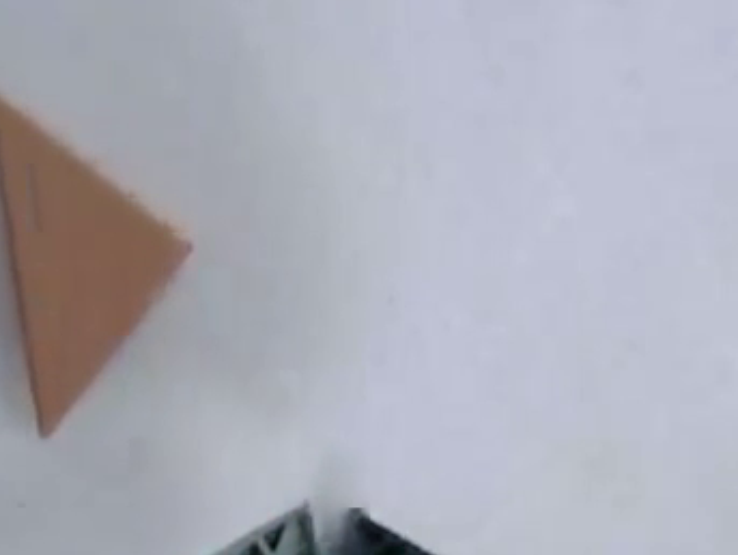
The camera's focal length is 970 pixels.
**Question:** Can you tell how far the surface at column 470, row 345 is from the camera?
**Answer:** Approximately 15.0 centimeters.

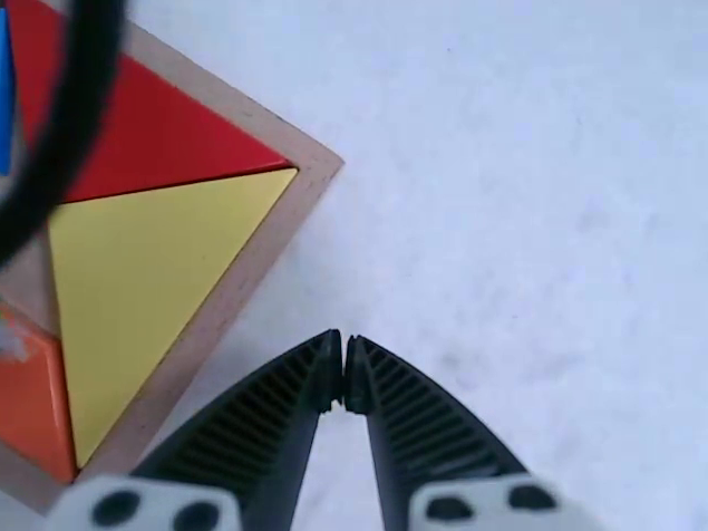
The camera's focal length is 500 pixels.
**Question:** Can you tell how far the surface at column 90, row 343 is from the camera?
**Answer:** Approximately 13.4 centimeters.

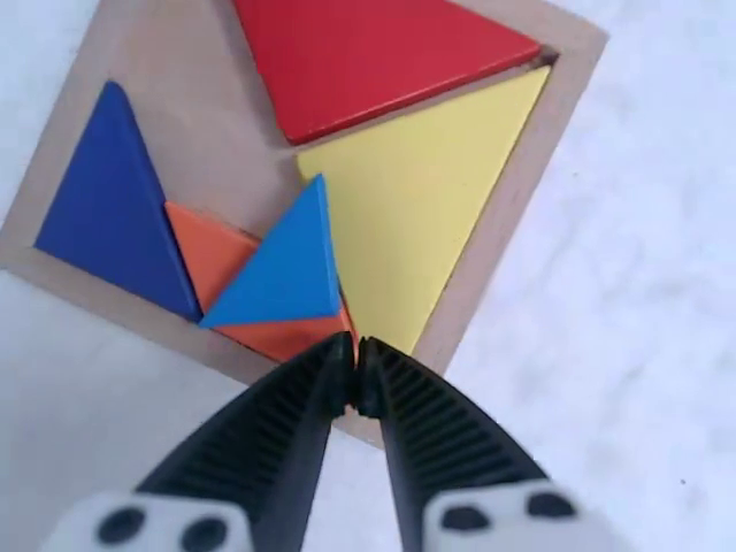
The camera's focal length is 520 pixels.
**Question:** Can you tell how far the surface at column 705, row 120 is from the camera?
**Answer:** Approximately 14.1 centimeters.

